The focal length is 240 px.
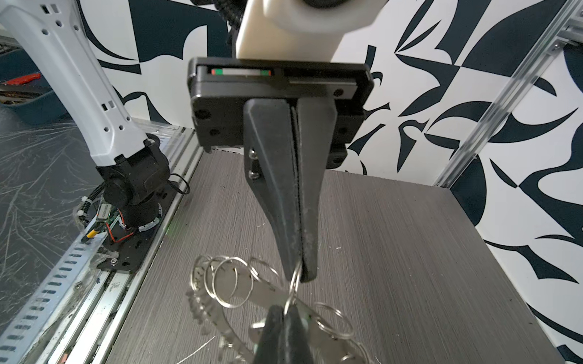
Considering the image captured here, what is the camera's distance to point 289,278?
0.360 ft

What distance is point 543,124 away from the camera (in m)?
0.55

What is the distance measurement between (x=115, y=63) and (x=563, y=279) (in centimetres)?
105.4

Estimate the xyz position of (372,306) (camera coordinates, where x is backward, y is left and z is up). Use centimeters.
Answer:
(-42.6, -13.8, -20.0)

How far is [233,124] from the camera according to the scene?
128 mm

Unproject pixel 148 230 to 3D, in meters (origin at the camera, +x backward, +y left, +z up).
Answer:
(-0.427, 0.257, -0.080)

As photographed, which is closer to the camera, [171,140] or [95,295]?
[95,295]

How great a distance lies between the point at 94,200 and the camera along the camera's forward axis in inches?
17.69

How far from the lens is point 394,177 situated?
0.80m

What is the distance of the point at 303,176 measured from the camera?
0.371ft

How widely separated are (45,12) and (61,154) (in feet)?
1.22

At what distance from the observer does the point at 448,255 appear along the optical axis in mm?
546

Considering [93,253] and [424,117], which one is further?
[424,117]

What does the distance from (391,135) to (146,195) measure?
0.62 m

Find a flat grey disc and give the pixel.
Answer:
(251, 289)

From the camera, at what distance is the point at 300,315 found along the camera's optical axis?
3.78 inches

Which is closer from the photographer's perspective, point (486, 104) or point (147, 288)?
point (147, 288)

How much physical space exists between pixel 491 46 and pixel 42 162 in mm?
1007
